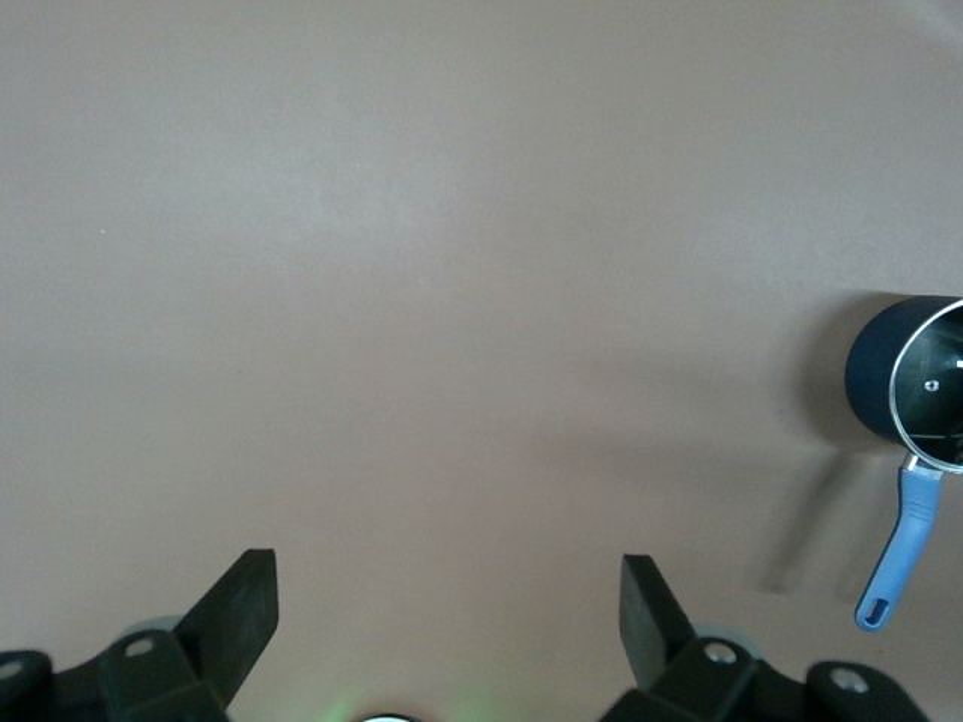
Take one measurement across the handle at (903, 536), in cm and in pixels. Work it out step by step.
Physical span ≈ 17.2 cm
Edge pixels: (874, 631), (926, 465)
Span in pixels = √((926 - 874)² + (631 - 465)²) = 174 px
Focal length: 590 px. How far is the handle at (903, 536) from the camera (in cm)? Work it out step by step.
Distance = focal length × physical span / span in pixels = 590 × 17.2 / 174 = 58.3 cm
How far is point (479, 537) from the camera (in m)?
0.66
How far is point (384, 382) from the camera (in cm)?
63.9
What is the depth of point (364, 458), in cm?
65.4
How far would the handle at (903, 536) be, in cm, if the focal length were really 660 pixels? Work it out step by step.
Distance = focal length × physical span / span in pixels = 660 × 17.2 / 174 = 65.2 cm
